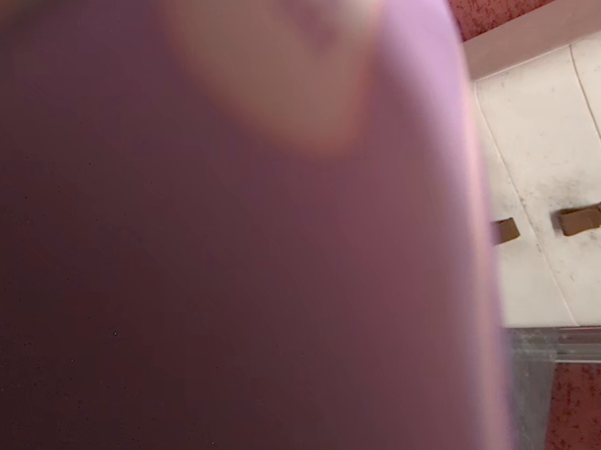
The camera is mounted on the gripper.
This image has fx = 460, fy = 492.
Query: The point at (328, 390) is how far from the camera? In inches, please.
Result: 2.5 in.
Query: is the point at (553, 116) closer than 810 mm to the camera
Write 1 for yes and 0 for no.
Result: 1
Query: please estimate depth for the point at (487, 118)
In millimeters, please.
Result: 393 mm.
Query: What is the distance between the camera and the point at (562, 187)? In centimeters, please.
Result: 39.3 cm.
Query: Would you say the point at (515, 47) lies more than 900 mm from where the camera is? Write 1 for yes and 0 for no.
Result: 0
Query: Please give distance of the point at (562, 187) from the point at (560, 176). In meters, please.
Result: 0.010 m.
